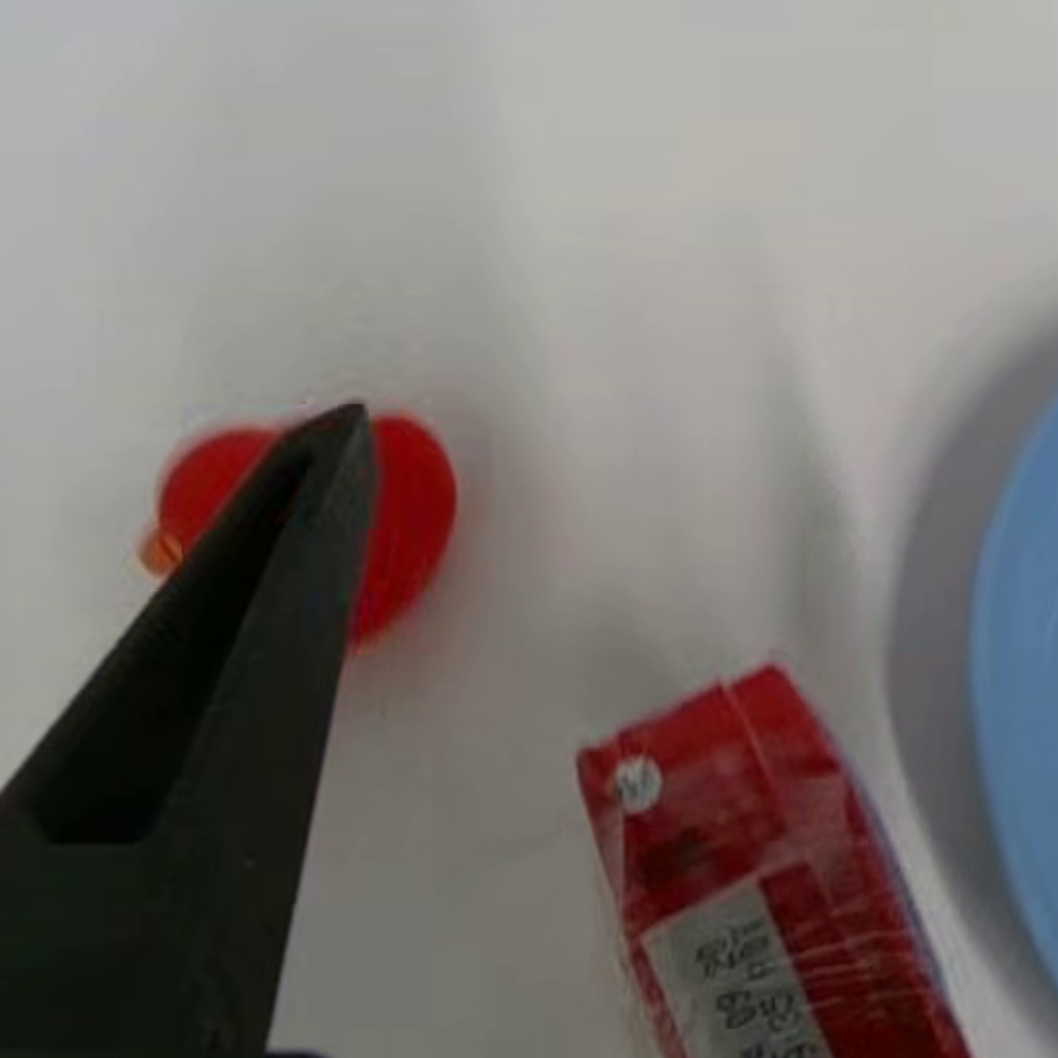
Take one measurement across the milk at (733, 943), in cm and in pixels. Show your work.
Actual size: about 2.9 cm
Edge pixels: (635, 984), (899, 877)
Apparent size = sqrt((899 - 635)^2 + (984 - 877)^2) = 285 px
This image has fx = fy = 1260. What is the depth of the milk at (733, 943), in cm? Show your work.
Distance from the camera = focal length * actual size / apparent size = 1260 * 2.9 / 285 = 12.8 cm
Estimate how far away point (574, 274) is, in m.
0.284
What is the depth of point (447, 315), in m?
0.278
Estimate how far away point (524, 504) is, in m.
0.253
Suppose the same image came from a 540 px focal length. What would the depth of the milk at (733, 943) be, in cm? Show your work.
Distance from the camera = focal length * actual size / apparent size = 540 * 2.9 / 285 = 5.5 cm
